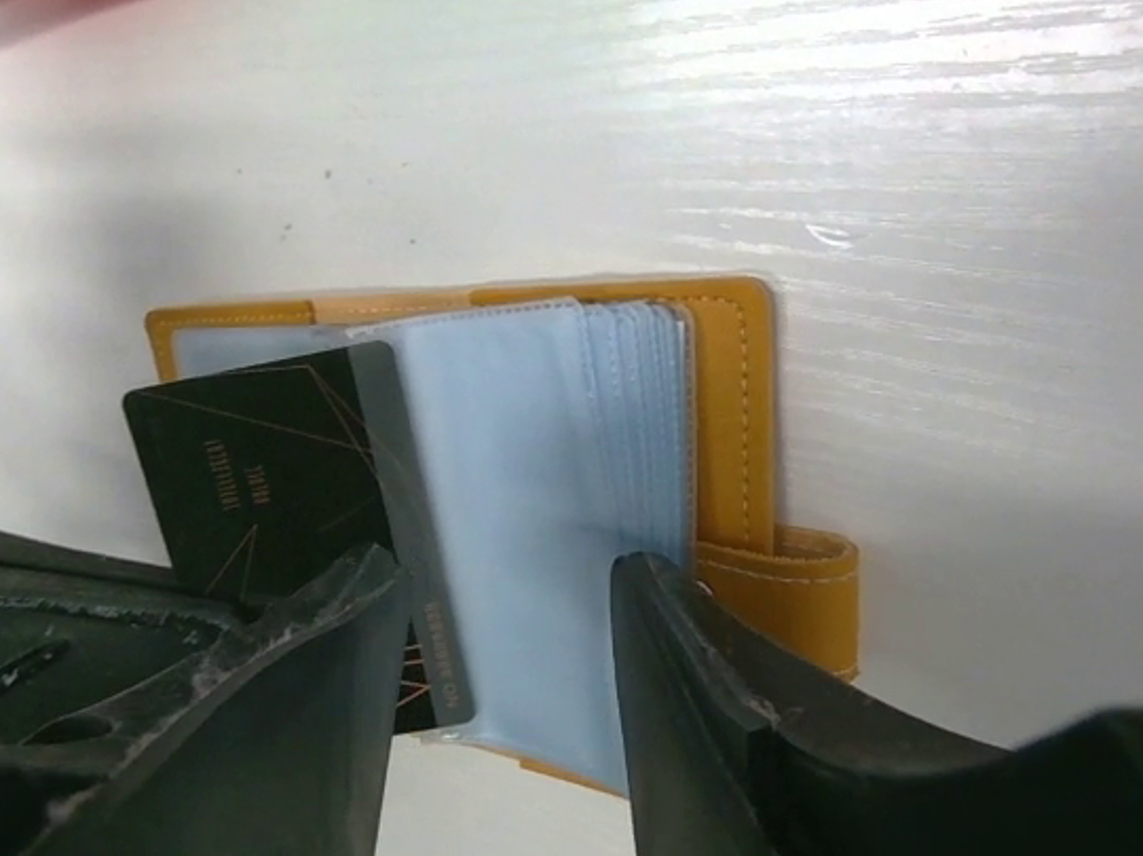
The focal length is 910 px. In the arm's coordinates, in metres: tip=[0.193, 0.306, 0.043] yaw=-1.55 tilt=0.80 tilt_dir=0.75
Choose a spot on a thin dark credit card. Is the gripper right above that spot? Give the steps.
Thin dark credit card: pixel (275, 447)
Where the gripper would land: (577, 529)
Offset right in the picture ~ -0.057 m
Offset up in the picture ~ 0.010 m
Picture right, in the arm's axes = (cos(yaw), sin(yaw)) = (cos(-1.55), sin(-1.55)) = (0.021, -1.000)
Picture up, in the arm's axes = (-sin(yaw), cos(yaw)) = (1.000, 0.021)
Move = offset right * picture right + offset up * picture up = -0.057 * (0.021, -1.000) + 0.010 * (1.000, 0.021) = (0.009, 0.057) m
Goal = tip + move = (0.193, 0.306) + (0.009, 0.057) = (0.202, 0.363) m
Length of the move = sqrt(0.009**2 + 0.057**2) = 0.058 m
Lined up (within 0.02 m)? 0.058 >= 0.02, so no
